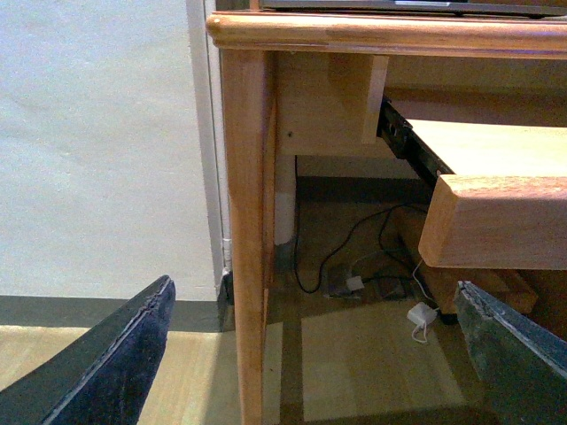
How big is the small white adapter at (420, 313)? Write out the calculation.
Physical size ~ 5.8 cm
Opposite edges: (413, 307), (430, 322)
Size in the image = sqrt((430 - 413)**2 + (322 - 307)**2) = 23 px
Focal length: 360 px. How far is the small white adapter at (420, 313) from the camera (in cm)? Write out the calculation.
Distance from the camera = focal length * physical size / size in the image = 360 * 5.8 / 23 = 90.8 cm
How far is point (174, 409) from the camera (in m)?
0.747
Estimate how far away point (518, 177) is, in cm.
17.9
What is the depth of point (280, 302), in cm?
102.4
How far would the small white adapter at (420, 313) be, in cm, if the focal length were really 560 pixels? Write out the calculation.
Distance from the camera = focal length * physical size / size in the image = 560 * 5.8 / 23 = 141.2 cm
